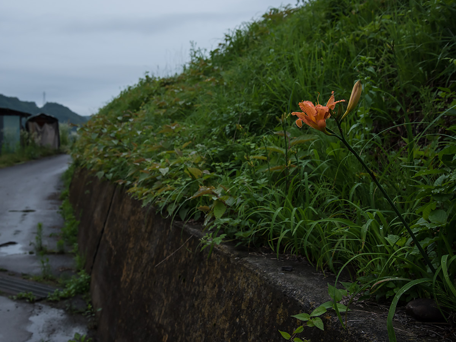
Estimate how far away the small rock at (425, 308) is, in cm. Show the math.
Edges: (406, 310), (440, 310)
Actual span ≈ 10.2 cm
Span in the image = 440 - 406 = 34 px
Focal length ≈ 350 px
Distance = focal length · actual span / span in the image = 350 · 10.2 / 34 = 105.0 cm
